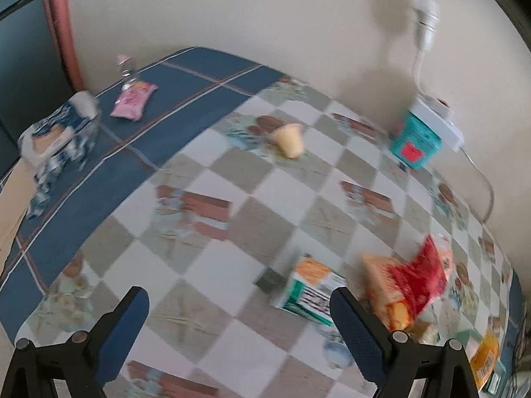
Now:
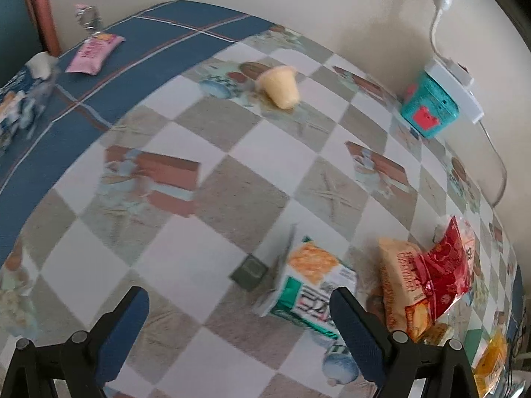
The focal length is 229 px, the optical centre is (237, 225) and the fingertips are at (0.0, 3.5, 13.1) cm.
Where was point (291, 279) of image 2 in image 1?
[297, 281]
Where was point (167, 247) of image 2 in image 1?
[208, 262]
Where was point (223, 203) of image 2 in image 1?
[248, 232]
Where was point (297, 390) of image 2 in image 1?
[305, 370]
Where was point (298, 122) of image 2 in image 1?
[303, 168]
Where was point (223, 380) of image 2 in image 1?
[248, 360]
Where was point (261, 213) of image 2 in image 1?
[275, 238]
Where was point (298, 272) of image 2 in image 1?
[302, 277]
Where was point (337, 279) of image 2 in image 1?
[330, 283]
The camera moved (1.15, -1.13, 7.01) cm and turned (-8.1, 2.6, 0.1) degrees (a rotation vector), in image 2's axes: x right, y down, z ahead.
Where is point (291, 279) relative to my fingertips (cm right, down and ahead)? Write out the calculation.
Match in image 1: (297, 281)
Lens distortion: small
Corrected for the turn = (297, 281) rotated by (8.1, -2.6, -0.1) degrees = (285, 247)
Parallax in y = 247 - 279 = -32 px
Pixels from centre = 247 - 225 = 22 px
Depth = (focal length * move down - pixels from centre * move ahead) / parallax = (229 * (-1.13) - 22 * 7.01) / (-32) = (-258.77 - 154.22) / (-32) = -412.99 / (-32) = 12.9 cm
Right of the camera ≈ 3.2 cm
Down from the camera ≈ 3.2 cm
From the fingertips = (right, down, depth) - fingertips = (3.2, 3.2, 12.9) - (0.0, 3.5, 13.1) = (3.2, -0.3, -0.2) cm
Between the fingers? maybe
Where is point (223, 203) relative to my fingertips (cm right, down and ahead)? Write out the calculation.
Match in image 1: (248, 232)
Lens distortion: small
Corrected for the turn = (248, 232) rotated by (8.1, -2.6, -0.1) degrees = (238, 200)
Parallax in x = 238 - 223 = 15 px
Pixels from centre = 238 - 237 = 1 px
Depth = (focal length * move right - pixels from centre * move ahead) / parallax = (229 * 1.15 - 1 * 7.01) / 15 = (263.35 - 7.01) / 15 = 256.34 / 15 = 17.1 cm
Right of the camera = (x - centre x) * depth / focal length = (223 - 237) * 17.1 / 229 = -1.0 cm
Down from the camera = (y - centre y) * depth / focal length = (203 - 225) * 17.1 / 229 = -1.6 cm
From the fingertips = (right, down, depth) - fingertips = (-1.0, -1.6, 17.1) - (0.0, 3.5, 13.1) = (-1.0, -5.1, 4.0) cm
Between the fingers? no
